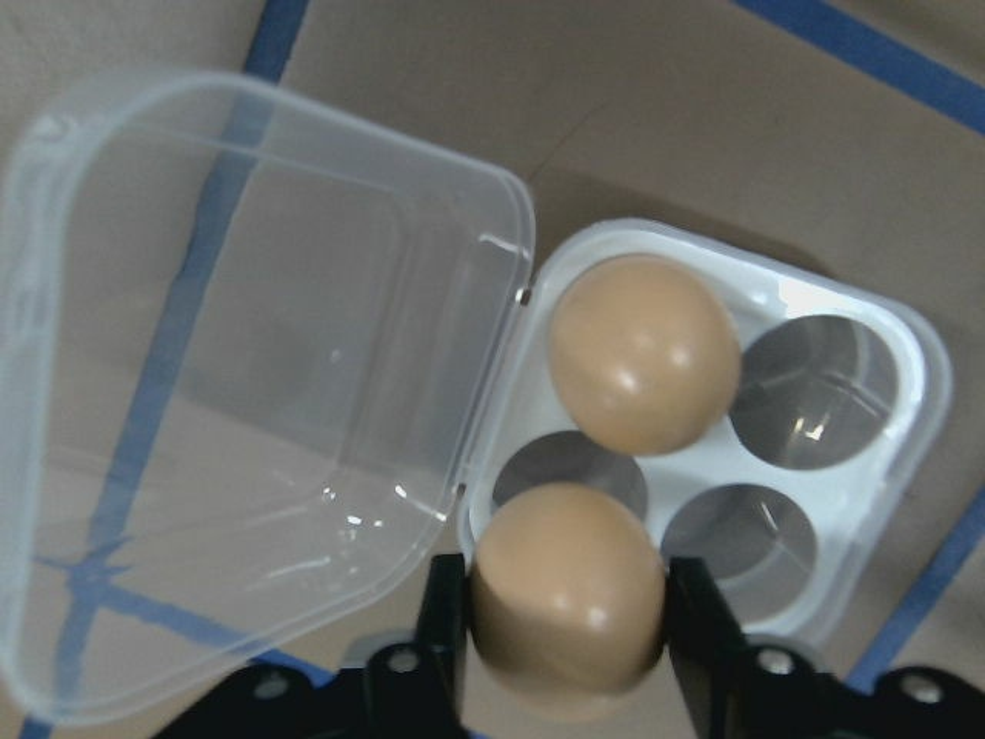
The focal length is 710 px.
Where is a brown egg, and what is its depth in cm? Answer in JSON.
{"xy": [565, 604], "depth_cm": 13.4}
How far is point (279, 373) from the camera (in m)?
0.206
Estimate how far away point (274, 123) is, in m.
0.189
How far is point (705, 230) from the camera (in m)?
0.194
